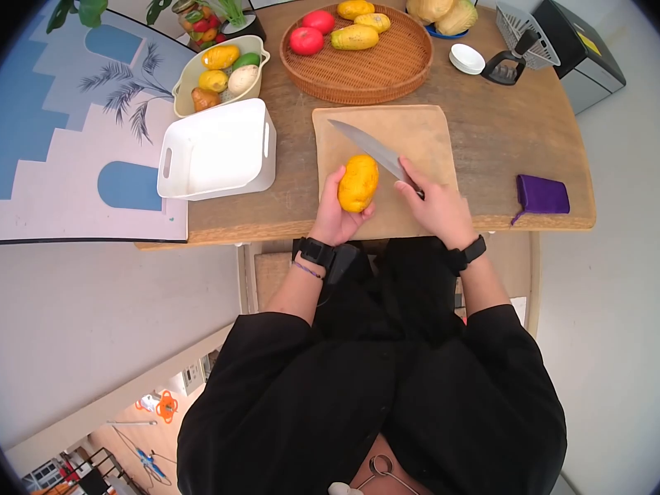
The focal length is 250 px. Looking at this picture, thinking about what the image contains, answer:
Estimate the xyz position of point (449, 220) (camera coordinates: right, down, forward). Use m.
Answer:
(0.172, -0.040, 0.336)

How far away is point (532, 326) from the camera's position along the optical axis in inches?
44.86

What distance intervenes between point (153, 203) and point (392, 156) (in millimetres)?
478

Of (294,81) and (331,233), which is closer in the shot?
(331,233)

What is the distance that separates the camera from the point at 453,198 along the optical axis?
34.4 cm

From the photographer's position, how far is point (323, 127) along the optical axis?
459 millimetres

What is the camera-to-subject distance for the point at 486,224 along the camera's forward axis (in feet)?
1.452

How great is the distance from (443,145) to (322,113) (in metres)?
0.248

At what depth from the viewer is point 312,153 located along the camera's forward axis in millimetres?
481

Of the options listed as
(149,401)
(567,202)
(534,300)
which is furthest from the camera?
(534,300)

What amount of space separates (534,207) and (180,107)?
820 millimetres

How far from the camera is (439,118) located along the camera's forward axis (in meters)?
0.432

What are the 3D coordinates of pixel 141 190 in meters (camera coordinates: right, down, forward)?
(-0.387, -0.121, 0.404)

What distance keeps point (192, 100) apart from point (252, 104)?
0.206 metres

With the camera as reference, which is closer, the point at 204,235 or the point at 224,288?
the point at 204,235

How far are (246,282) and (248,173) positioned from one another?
1027mm

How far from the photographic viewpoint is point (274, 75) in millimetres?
500

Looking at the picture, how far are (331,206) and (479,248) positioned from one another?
0.229m

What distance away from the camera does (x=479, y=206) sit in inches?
17.70

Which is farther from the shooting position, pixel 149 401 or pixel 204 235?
pixel 149 401

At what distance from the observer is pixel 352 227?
428 mm

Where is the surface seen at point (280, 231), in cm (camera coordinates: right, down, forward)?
(-9.7, -3.0, 48.7)

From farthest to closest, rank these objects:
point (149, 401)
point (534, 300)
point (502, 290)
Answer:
point (534, 300) → point (149, 401) → point (502, 290)
